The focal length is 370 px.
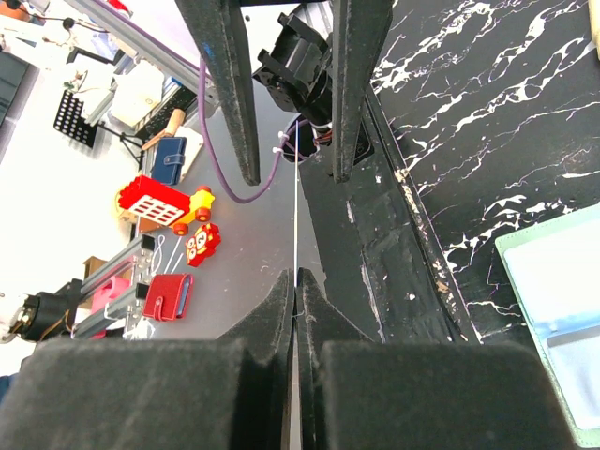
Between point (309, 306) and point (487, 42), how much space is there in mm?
433

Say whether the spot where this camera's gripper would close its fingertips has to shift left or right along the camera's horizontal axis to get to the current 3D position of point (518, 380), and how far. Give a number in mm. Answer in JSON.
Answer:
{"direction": "right", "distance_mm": 20}

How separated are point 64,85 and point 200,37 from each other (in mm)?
1388

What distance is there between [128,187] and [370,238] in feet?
1.354

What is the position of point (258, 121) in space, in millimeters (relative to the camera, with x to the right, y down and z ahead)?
(-75, -191, 654)

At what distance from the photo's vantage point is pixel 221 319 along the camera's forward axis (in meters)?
0.531

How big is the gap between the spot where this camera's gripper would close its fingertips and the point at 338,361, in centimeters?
11.7

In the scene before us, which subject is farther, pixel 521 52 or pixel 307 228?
pixel 307 228

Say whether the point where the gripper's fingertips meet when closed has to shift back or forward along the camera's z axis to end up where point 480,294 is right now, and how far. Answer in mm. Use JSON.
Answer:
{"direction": "forward", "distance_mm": 170}

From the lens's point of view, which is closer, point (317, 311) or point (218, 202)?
point (317, 311)

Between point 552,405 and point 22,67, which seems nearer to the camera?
point 552,405

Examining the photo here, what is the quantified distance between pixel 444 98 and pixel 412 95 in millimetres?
45

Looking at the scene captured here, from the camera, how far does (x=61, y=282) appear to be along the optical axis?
6.999 feet

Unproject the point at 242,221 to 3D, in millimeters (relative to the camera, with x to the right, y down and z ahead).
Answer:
(-92, -11, 580)

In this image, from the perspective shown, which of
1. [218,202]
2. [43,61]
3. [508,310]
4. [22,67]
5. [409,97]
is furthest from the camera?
[22,67]

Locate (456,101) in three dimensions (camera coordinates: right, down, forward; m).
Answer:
(0.172, -0.141, 0.404)

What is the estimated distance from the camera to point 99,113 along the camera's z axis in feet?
4.129

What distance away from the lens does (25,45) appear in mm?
1102

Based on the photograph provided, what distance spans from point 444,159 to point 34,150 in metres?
2.685

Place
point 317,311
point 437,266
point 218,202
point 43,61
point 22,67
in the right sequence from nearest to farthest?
point 317,311 → point 437,266 → point 218,202 → point 43,61 → point 22,67

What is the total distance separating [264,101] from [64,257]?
2093 millimetres

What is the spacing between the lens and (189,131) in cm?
77.5

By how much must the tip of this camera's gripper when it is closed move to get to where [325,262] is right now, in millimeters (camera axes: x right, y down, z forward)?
(32, 21, 293)

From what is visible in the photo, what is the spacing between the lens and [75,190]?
7.912 ft

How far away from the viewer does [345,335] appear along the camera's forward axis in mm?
81

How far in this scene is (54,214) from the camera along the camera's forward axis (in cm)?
225.6

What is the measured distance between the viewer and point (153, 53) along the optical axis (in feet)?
2.248
